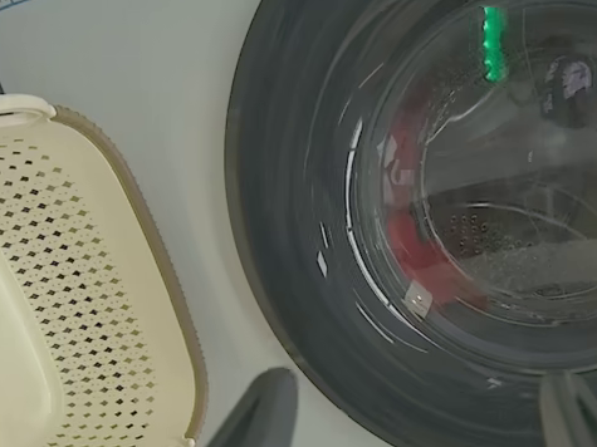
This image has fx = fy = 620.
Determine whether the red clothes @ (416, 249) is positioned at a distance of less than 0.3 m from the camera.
Nope

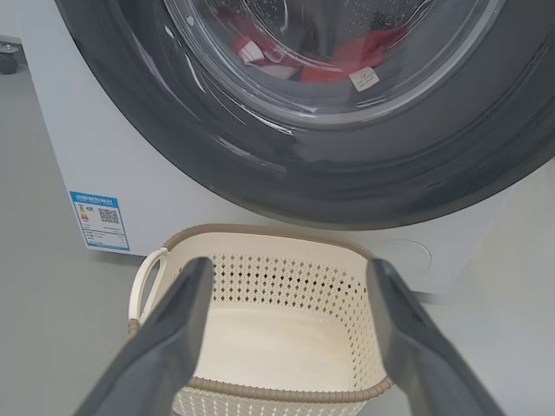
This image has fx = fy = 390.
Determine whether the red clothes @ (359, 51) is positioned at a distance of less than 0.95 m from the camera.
Yep

